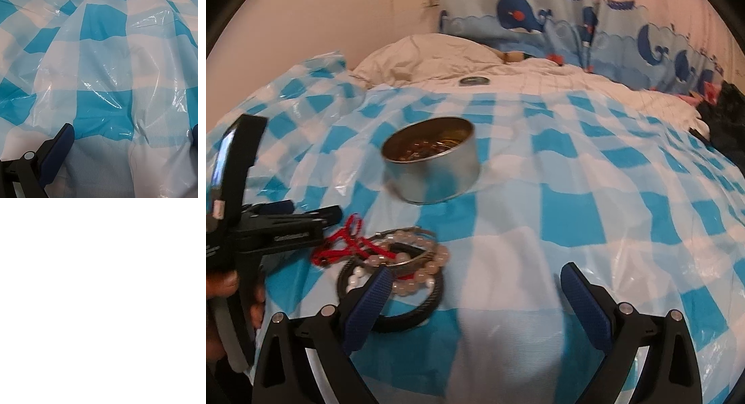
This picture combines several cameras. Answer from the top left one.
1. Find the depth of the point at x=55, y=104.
Approximately 14.3 centimeters.
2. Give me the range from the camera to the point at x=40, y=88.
Depth: 15.1 centimeters.
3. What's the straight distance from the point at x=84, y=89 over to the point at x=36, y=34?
About 13.3 centimeters, straight-line.
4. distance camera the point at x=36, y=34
19.5 centimeters from the camera.
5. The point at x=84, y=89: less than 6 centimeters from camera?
nope
